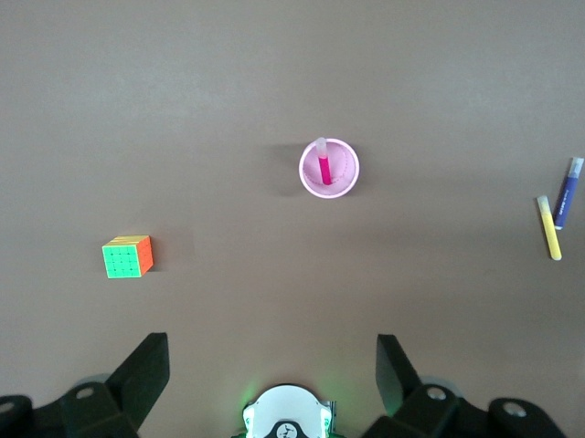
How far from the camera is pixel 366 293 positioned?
0.693 metres

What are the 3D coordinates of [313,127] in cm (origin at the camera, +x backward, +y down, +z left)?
(-61.4, -16.6, -3.3)

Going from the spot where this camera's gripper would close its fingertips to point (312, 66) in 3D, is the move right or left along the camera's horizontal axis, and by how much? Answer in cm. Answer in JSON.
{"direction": "right", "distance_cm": 3.9}

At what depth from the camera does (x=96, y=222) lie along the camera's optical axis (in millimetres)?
659

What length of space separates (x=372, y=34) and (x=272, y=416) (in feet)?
2.412

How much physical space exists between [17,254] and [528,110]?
0.972 meters

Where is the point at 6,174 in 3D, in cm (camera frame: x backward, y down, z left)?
(-63.7, -8.7, 52.3)

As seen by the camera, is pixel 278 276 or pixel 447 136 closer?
pixel 447 136

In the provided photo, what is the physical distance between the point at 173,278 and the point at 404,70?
56.4cm

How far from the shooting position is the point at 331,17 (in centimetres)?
57.0

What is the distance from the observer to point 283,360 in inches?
28.84

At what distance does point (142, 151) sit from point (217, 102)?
161 mm

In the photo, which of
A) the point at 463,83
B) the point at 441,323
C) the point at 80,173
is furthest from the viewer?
the point at 441,323

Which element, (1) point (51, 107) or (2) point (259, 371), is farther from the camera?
(2) point (259, 371)

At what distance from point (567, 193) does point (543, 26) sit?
0.286m

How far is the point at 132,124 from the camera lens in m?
0.614

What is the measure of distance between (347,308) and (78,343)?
55.8 centimetres

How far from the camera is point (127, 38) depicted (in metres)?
0.579

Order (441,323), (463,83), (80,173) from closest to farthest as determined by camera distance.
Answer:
(463,83), (80,173), (441,323)

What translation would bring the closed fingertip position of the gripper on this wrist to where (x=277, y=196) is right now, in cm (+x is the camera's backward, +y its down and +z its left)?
(-48.1, -11.0, 2.2)

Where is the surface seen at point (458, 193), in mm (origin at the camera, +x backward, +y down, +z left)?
(-642, -53, -297)

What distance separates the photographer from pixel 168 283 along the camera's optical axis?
69.0cm

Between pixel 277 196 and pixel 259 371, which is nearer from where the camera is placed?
pixel 277 196

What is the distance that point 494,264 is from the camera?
26.62 inches

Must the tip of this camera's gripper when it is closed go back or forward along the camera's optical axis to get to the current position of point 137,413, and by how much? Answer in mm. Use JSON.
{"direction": "back", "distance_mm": 40}

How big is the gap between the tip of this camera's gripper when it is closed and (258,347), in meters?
0.596

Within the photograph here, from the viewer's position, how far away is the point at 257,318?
708 millimetres
